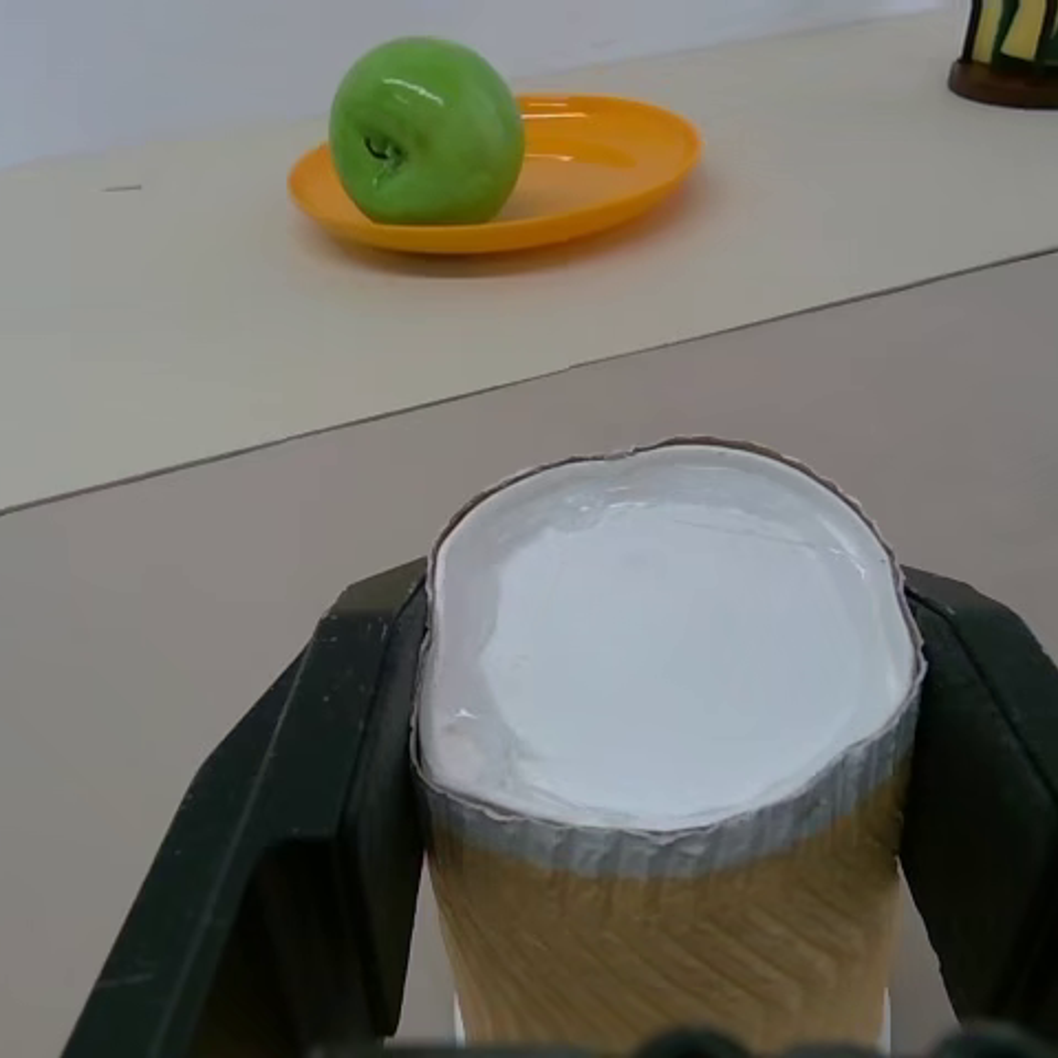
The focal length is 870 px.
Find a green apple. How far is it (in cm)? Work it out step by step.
Location: (424, 128)
Endpoints: (329, 130), (523, 130)
Span in pixels = 523 - 329 = 194 px
Real span ~ 7.5 cm
Distance = focal length * real span / span in pixels = 870 * 7.5 / 194 = 33.6 cm
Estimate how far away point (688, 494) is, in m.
0.10
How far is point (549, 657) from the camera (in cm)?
8.1
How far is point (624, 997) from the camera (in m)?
0.07
